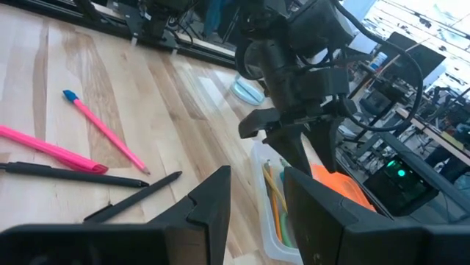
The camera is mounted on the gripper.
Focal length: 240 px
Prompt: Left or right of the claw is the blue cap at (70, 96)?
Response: Left

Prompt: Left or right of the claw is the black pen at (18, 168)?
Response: Left

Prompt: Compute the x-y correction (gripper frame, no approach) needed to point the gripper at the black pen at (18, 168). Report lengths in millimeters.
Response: 226 millimeters to the left, then 58 millimeters down

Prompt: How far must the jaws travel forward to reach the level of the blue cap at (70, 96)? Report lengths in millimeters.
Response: 240 millimeters

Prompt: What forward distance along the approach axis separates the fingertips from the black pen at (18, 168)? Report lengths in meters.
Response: 0.111 meters

